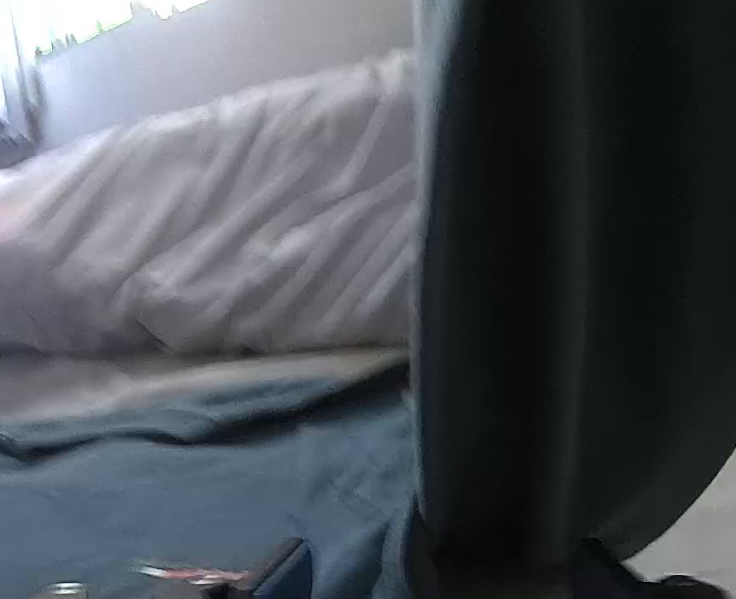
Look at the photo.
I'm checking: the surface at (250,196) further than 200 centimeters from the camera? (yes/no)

no

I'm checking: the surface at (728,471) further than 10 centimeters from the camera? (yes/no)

yes

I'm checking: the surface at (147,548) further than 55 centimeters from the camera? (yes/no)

no

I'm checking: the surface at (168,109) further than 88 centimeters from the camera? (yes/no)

yes

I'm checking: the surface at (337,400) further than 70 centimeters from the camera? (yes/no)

no

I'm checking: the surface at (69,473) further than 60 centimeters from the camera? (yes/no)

no

